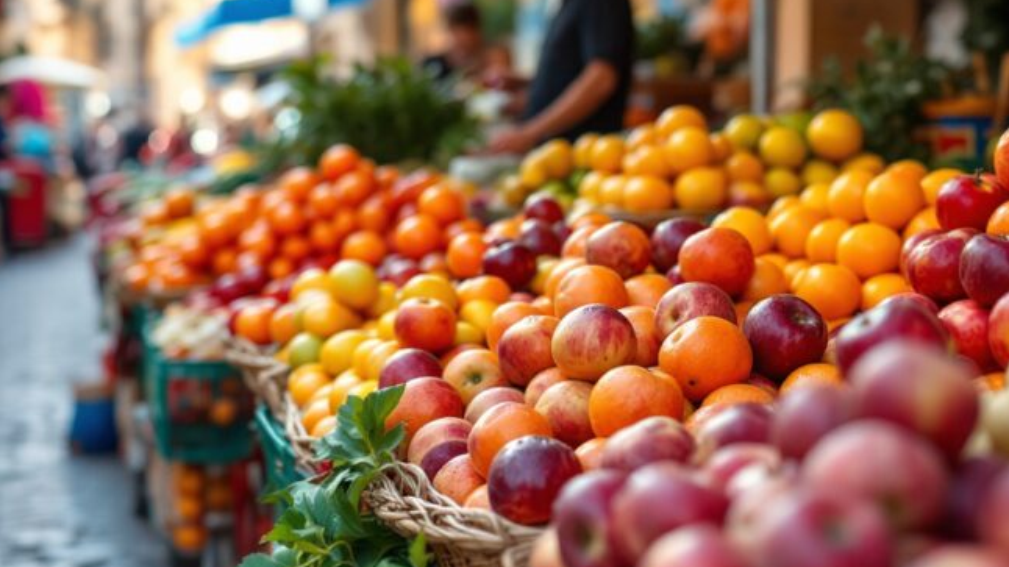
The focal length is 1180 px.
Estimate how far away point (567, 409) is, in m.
2.299
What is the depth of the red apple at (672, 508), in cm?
143.2
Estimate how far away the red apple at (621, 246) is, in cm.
311.5
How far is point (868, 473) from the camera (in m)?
1.247
